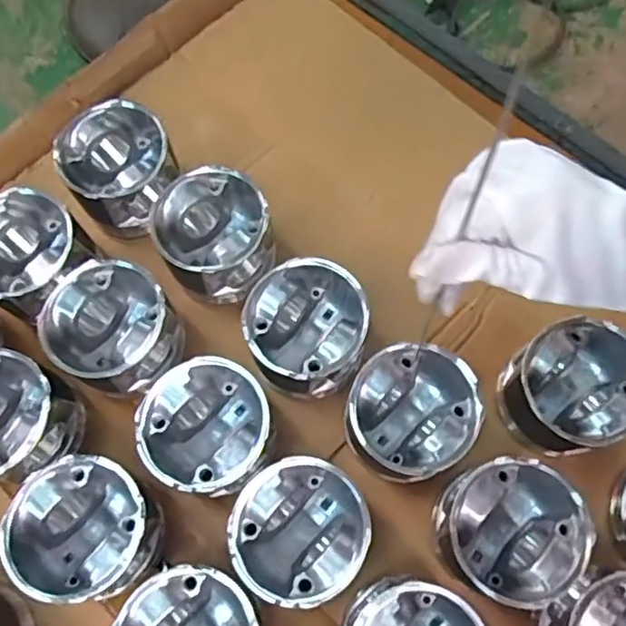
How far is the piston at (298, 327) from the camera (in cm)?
50.7
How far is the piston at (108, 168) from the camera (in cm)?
56.0
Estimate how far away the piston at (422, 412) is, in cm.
49.0
